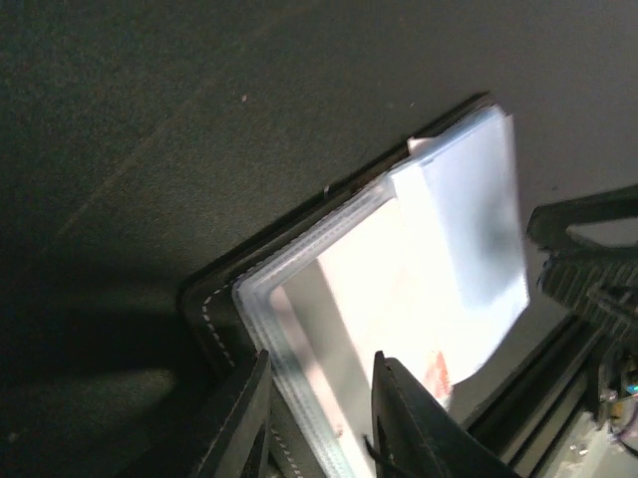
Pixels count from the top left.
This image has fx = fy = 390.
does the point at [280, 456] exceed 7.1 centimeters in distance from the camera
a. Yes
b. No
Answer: a
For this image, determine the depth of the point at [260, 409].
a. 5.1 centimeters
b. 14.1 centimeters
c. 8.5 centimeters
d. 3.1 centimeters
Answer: c
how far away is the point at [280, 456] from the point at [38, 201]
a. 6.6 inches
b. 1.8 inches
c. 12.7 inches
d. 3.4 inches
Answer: d
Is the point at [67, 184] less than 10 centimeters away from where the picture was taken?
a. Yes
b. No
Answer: a
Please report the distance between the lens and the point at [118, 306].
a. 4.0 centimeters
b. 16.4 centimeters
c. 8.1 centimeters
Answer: c
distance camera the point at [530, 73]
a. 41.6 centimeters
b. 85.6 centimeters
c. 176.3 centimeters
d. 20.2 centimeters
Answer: d
